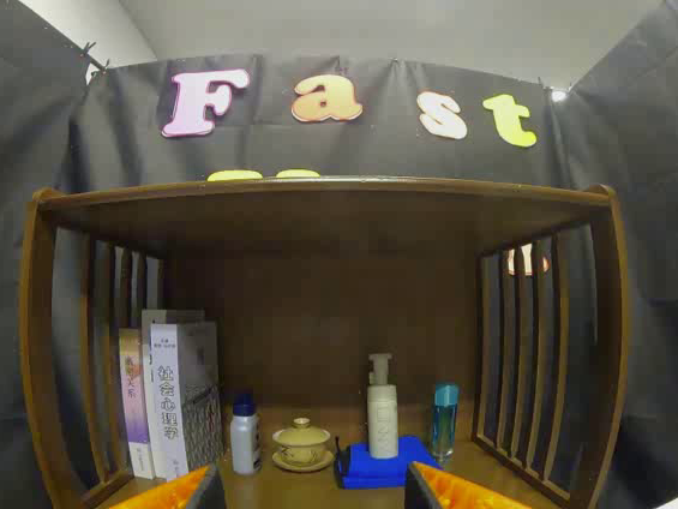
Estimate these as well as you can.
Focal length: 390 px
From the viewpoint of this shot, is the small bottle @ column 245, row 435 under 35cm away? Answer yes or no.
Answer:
no
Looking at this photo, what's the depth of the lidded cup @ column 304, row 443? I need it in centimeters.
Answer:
45.9cm
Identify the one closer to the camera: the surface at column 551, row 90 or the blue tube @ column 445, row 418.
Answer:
the blue tube @ column 445, row 418
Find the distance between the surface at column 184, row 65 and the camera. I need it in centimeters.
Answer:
122.5cm
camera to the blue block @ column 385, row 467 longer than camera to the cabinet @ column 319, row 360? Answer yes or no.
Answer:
no
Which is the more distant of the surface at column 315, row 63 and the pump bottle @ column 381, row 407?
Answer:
the surface at column 315, row 63
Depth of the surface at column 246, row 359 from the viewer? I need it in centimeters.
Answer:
59.2cm
